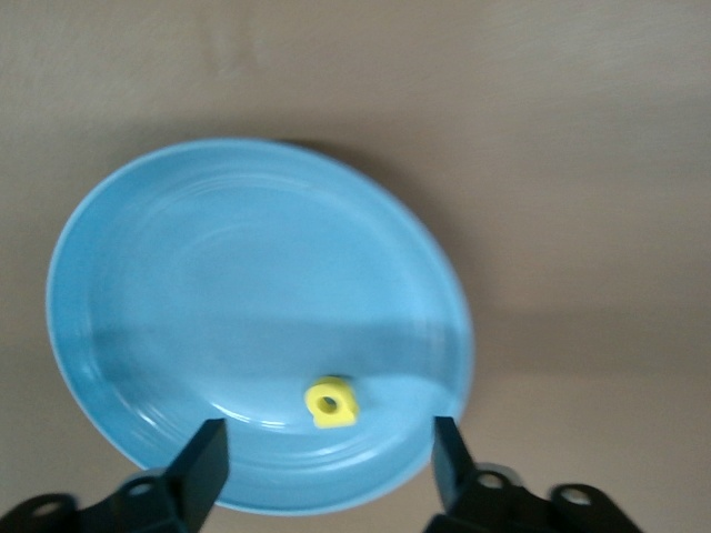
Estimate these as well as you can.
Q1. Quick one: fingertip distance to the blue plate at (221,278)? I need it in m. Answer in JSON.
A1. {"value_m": 0.091}

